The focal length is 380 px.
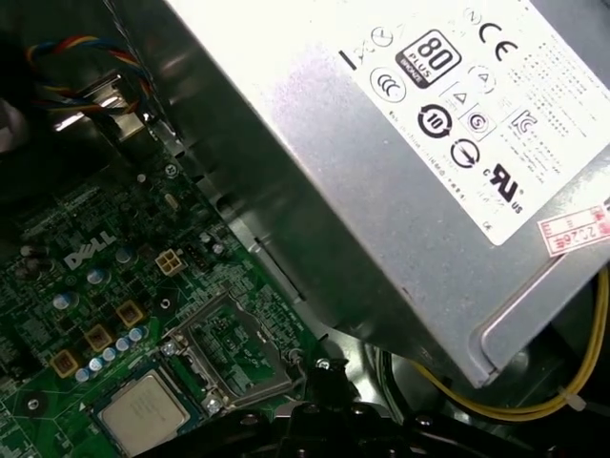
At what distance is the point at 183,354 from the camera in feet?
0.616

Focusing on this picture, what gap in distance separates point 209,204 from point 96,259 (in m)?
0.063

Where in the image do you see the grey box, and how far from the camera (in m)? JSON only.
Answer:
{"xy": [401, 162], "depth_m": 0.068}

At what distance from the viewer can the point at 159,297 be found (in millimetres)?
192

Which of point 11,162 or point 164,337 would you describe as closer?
point 11,162

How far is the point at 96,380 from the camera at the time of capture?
0.182 metres

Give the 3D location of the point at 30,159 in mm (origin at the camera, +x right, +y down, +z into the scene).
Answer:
(-99, -26, 134)

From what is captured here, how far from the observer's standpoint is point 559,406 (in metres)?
0.142

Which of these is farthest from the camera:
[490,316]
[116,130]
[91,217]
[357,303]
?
[91,217]

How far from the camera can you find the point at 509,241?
6.8 centimetres

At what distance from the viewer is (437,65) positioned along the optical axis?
72mm

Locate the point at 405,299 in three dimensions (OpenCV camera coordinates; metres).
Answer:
(0.017, 0.011, 0.065)

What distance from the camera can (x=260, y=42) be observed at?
6.9cm

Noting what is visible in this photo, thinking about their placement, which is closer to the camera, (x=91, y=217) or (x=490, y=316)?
(x=490, y=316)

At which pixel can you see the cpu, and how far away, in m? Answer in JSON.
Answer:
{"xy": [143, 411], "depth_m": 0.178}

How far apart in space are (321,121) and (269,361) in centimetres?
15.4

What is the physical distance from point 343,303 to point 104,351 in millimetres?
126

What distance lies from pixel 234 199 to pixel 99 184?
7.7 centimetres

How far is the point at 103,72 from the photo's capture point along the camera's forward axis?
162 millimetres
